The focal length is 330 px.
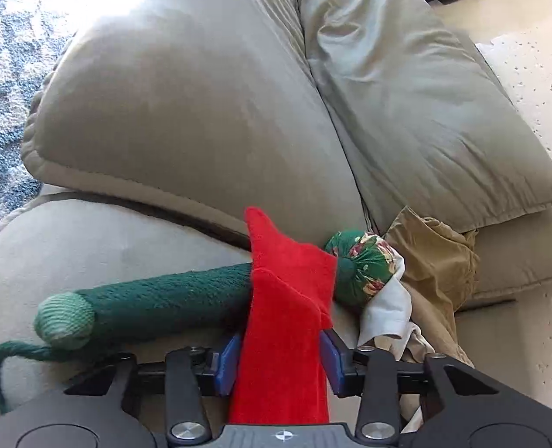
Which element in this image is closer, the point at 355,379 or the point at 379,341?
the point at 355,379

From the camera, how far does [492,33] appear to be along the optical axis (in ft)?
2.82

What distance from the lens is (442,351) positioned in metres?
0.35

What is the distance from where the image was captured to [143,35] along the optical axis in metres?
0.18

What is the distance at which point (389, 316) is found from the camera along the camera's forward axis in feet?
0.88

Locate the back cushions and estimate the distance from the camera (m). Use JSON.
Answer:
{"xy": [203, 96], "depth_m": 0.210}

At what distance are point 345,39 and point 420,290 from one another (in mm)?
486

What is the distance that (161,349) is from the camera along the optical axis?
121mm

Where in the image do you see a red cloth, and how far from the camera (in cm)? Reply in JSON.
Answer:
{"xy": [282, 327], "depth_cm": 15.0}

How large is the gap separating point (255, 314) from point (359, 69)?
1.672ft

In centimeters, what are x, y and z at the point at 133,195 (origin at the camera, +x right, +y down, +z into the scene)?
(-8.3, -1.8, 17.7)

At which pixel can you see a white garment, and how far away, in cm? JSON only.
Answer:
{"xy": [391, 310], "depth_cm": 27.5}

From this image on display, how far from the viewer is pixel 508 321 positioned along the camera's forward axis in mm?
515

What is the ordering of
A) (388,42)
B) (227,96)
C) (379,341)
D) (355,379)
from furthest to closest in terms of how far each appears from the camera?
(388,42)
(379,341)
(227,96)
(355,379)

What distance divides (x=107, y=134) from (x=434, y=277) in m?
0.41

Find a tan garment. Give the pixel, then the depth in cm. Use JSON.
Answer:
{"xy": [434, 266], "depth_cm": 40.0}

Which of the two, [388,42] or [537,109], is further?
[537,109]

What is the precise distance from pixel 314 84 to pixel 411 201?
239 mm

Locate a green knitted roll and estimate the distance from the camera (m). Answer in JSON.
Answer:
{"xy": [160, 305], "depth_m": 0.114}

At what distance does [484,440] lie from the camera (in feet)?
0.15

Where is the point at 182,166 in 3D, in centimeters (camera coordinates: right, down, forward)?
(-5.9, -3.7, 19.7)

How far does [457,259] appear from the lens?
422mm
